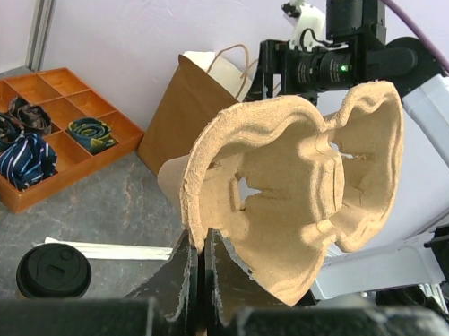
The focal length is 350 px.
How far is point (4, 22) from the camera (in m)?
0.725
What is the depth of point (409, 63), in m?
0.402
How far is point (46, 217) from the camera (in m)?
0.596
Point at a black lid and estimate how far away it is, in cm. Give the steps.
Location: (53, 270)
Edges: (17, 270), (90, 270)
Apparent size = 90 - 17 = 73 px
Actual size ≈ 8.5 cm
Distance = focal length * actual size / apparent size = 350 * 8.5 / 73 = 40.8 cm
